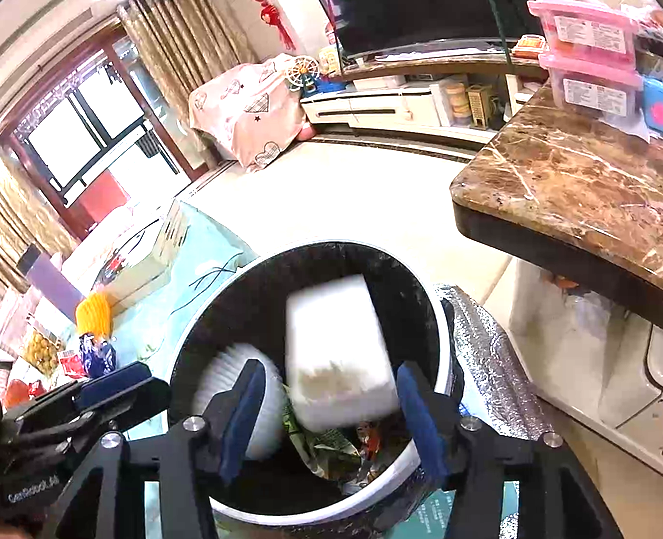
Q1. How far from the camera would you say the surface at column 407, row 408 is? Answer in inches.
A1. 3.8 inches

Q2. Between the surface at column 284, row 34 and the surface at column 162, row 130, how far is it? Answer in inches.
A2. 50.5 inches

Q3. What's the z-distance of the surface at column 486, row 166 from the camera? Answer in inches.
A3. 10.6 inches

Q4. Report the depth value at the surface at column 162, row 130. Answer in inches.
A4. 81.1 inches

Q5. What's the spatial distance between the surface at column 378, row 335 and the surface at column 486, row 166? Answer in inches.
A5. 8.9 inches

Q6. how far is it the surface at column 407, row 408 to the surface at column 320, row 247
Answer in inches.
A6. 5.1 inches

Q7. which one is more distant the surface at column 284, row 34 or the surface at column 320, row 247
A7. the surface at column 284, row 34

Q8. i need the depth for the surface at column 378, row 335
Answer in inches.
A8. 6.5 inches

